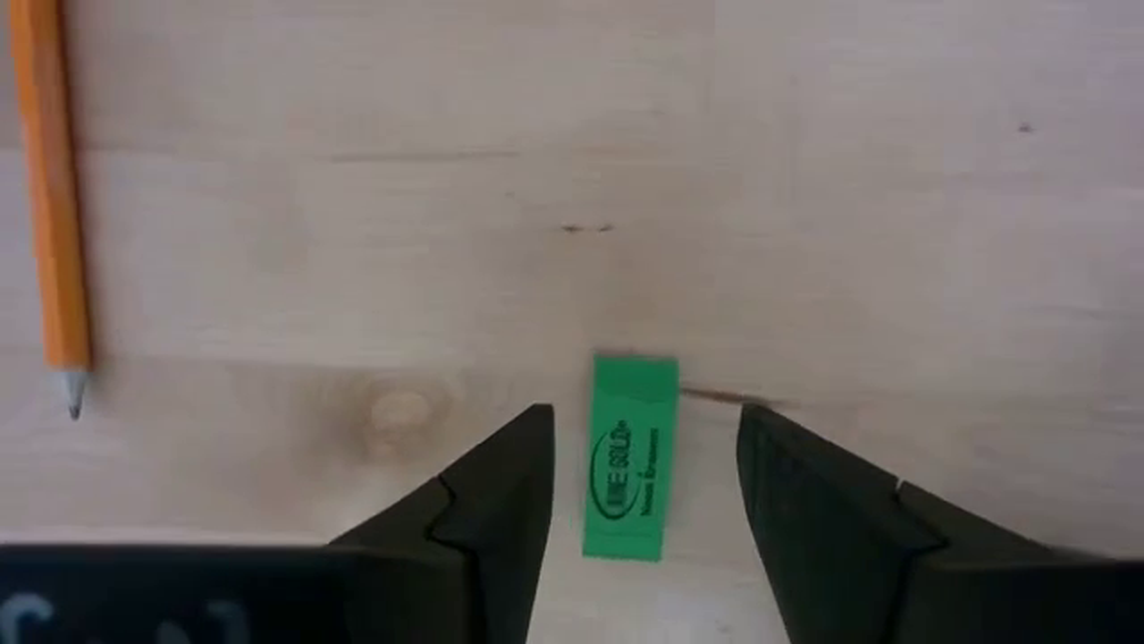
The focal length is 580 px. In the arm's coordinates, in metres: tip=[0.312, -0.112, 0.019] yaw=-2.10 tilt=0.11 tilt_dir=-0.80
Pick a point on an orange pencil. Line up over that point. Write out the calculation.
Orange pencil: at (54, 215)
Spot straight below the gripper: (618, 385)
Gap right in the image ≈ -0.127 m
Gap up in the image ≈ 0.038 m
Image right, in the arm's axes = (cos(yaw), sin(yaw)) = (cos(-2.10), sin(-2.10)) = (-0.505, -0.863)
Image up, in the arm's axes = (-sin(yaw), cos(yaw)) = (0.863, -0.505)
Move = gap right × image right + gap up × image up = -0.127 × (-0.505, -0.863) + 0.038 × (0.863, -0.505) = (0.097, 0.090) m
New position = tip + move = (0.312, -0.112) + (0.097, 0.090) = (0.409, -0.022) m
Distance to move = √(0.097² + 0.090²) = 0.132 m
Already lined up (within 0.02 m)? 0.132 ≥ 0.02, so no
